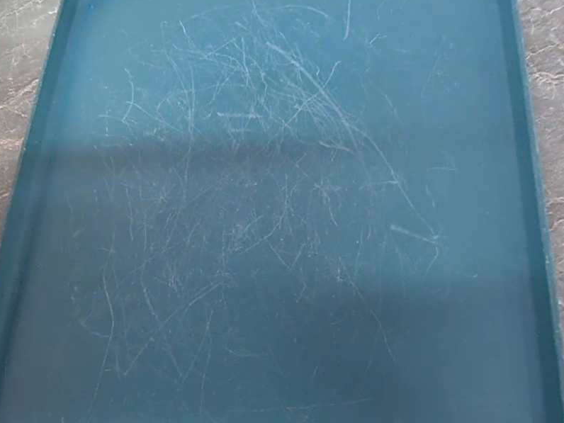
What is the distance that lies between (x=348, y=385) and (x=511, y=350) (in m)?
0.069

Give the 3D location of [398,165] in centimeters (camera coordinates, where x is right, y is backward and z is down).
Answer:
(5.8, -24.7, -2.0)

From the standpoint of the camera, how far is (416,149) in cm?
24.9

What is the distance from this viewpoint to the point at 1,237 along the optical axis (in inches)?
10.44

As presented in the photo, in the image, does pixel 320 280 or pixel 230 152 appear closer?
pixel 320 280

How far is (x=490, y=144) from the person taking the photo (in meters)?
0.242

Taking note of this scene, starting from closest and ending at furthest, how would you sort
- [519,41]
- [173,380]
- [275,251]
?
[173,380]
[275,251]
[519,41]

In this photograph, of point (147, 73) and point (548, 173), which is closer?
point (548, 173)

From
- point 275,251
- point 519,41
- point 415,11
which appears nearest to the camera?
point 275,251

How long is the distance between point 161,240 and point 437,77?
0.166m

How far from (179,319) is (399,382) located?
108 millimetres

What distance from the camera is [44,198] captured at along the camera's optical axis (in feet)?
0.916

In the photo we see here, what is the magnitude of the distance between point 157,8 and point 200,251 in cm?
17.1

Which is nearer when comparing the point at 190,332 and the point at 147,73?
the point at 190,332

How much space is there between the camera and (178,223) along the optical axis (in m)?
0.254

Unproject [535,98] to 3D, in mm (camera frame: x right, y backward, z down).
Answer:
(126, -254, -51)

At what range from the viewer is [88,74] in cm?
31.6

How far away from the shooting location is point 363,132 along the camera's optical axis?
25.9cm

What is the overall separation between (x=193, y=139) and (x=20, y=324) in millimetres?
133

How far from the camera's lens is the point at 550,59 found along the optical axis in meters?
0.262

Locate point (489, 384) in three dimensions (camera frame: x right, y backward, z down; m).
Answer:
(0.086, -0.194, 0.068)

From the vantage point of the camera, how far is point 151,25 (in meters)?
0.325

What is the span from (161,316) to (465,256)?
0.148m
